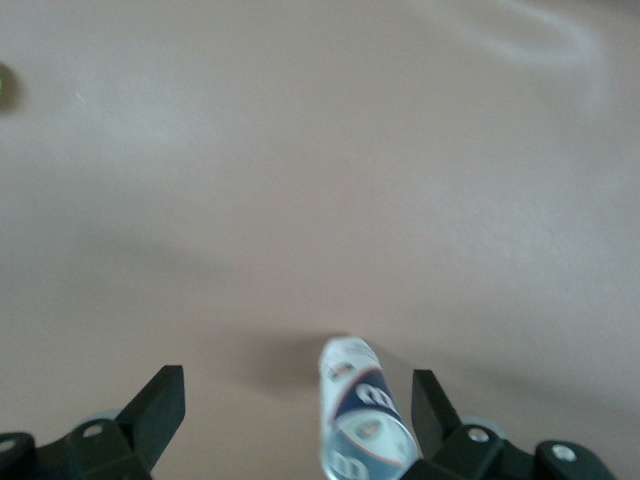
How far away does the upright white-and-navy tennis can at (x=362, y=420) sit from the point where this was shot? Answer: 31.5cm
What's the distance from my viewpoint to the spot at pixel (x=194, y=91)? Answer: 48.7cm
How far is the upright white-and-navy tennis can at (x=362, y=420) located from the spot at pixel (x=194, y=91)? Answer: 42.5cm
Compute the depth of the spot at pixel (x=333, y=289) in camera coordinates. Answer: 51.0cm
